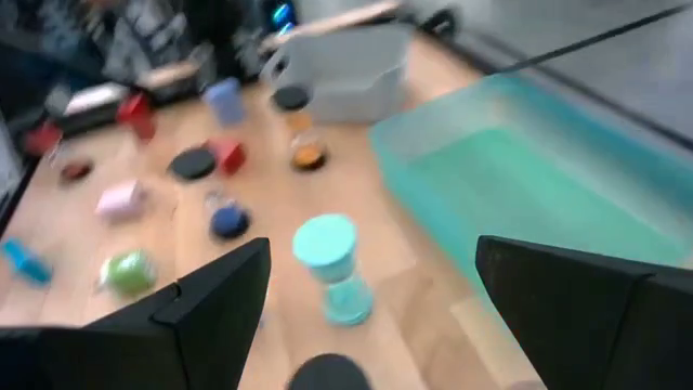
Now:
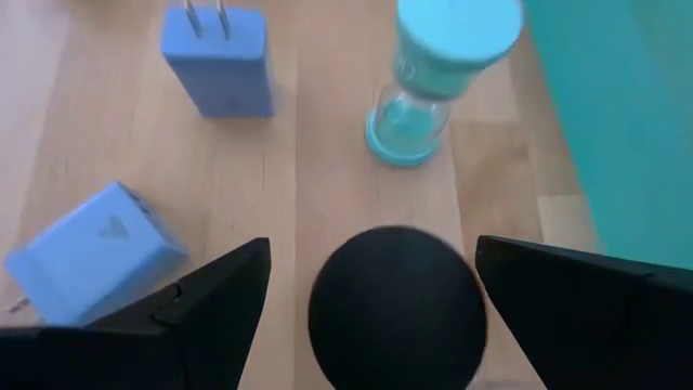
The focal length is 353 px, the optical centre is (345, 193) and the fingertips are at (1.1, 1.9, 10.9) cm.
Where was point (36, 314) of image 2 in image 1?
out of view
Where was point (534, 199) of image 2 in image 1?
[449, 311]
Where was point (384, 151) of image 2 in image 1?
[341, 318]
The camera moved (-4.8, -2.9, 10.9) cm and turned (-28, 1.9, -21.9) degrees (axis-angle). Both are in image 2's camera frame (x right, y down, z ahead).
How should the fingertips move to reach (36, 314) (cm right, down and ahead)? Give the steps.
Same point in image 1: out of view, so can't triangulate
Depth by eye: about 17.0 cm
Right of the camera = (x - centre x) * depth / focal length = (36 - 345) * 17.0 / 353 = -14.9 cm
Down from the camera = (y - centre y) * depth / focal length = (314 - 193) * 17.0 / 353 = 5.8 cm
Offset = (right, down, depth) - fingertips = (-14.9, 5.8, 17.0) - (1.1, 1.9, 10.9) = (-16.0, 3.9, 6.1) cm
Would the fingertips close on that exact spot? no
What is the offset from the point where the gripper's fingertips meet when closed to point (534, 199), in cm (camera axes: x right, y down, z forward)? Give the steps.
Same point in image 1: (449, 311)
Lens distortion: small
Corrected for the turn = (449, 311) rotated by (28, -1.9, 21.9) degrees = (414, 164)
Shift in x = 414 - 534 = -120 px
Pixels from centre = 414 - 345 = 69 px
Depth = (focal length * move right - pixels from centre * move ahead) / shift = (353 * (-4.8) - 69 * 10.9) / (-120) = (-1694.4 - 752.1) / (-120) = -2446.5 / (-120) = 20.4 cm
Right of the camera = (x - centre x) * depth / focal length = (534 - 345) * 20.4 / 353 = 10.9 cm
Down from the camera = (y - centre y) * depth / focal length = (199 - 193) * 20.4 / 353 = 0.3 cm
Offset = (right, down, depth) - fingertips = (10.9, 0.3, 20.4) - (1.1, 1.9, 10.9) = (9.8, -1.6, 9.5) cm
Would the fingertips close on that exact spot? no
